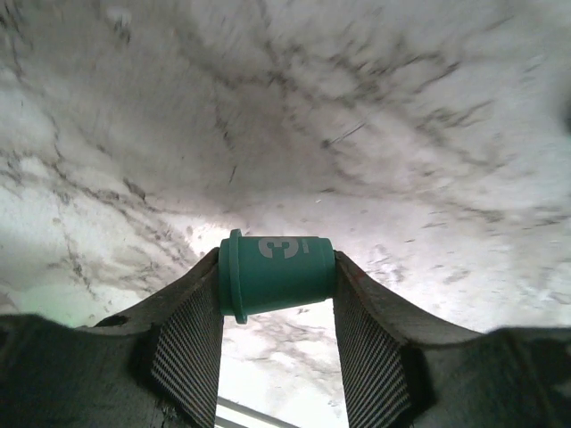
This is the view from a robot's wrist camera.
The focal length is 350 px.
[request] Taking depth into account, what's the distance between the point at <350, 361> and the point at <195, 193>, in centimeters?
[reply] 11.3 centimeters
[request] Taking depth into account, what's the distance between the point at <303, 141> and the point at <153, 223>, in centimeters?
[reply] 9.0 centimeters
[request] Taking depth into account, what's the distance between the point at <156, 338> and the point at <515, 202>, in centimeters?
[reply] 18.8 centimeters
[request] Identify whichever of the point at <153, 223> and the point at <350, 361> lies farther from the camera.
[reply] The point at <153, 223>
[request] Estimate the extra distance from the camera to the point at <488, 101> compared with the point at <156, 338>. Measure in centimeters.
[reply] 10.2 centimeters
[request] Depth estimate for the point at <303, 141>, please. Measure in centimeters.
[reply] 17.2 centimeters
